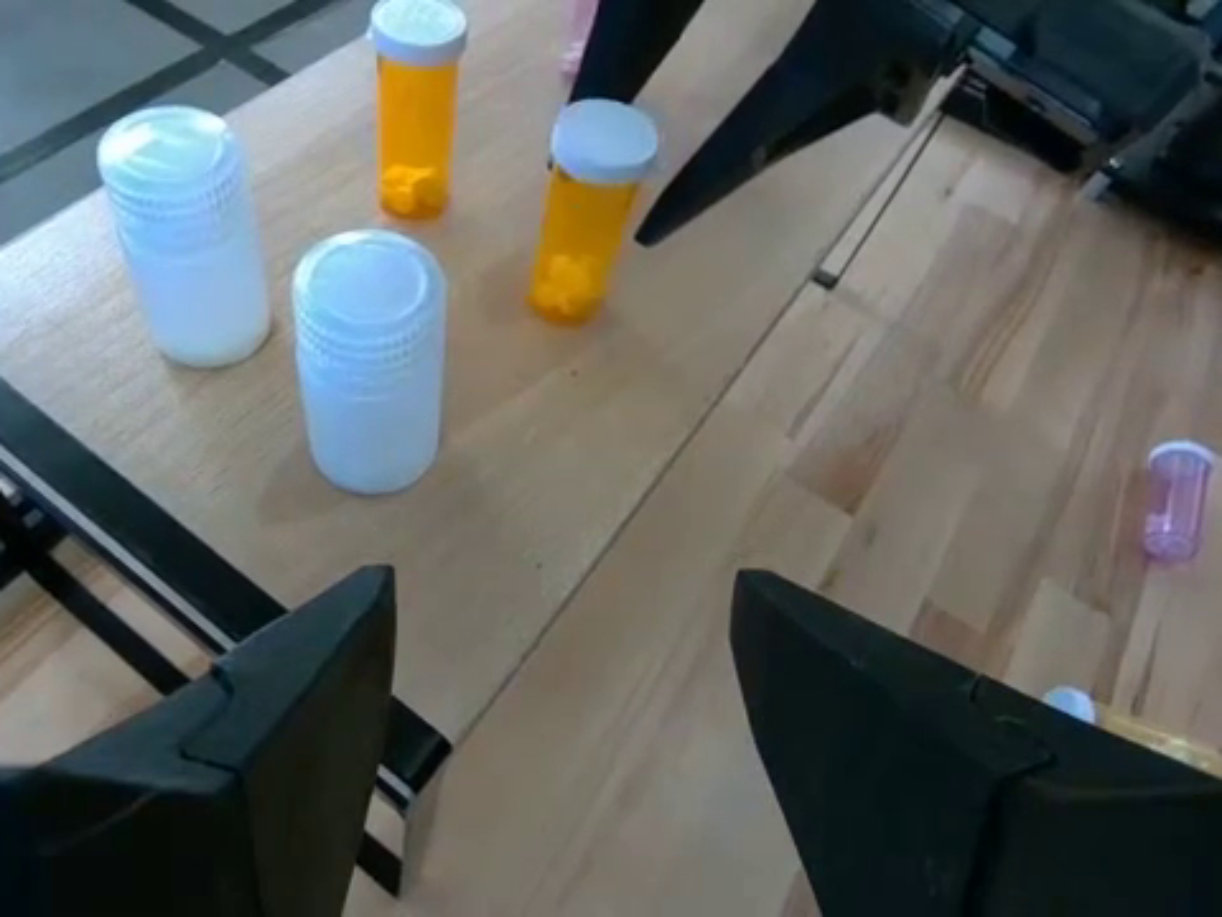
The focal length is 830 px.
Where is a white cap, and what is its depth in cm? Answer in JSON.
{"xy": [604, 138], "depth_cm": 20.7}
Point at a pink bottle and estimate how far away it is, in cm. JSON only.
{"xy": [1179, 459], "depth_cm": 42.4}
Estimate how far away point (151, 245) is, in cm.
19.1
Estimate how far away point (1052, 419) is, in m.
0.46
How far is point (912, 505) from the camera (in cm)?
41.3
